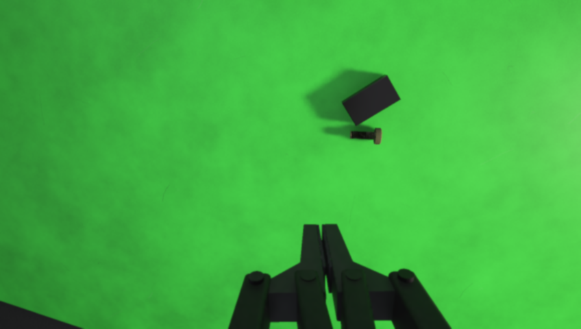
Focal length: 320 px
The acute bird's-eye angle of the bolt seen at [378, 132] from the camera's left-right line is 1°.
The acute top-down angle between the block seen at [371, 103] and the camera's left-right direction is 34°.
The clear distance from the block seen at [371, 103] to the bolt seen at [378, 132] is 0.5 cm.
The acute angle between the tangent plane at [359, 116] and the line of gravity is 90°.
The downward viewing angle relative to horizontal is 70°.
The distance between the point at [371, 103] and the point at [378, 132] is 2.7 cm.
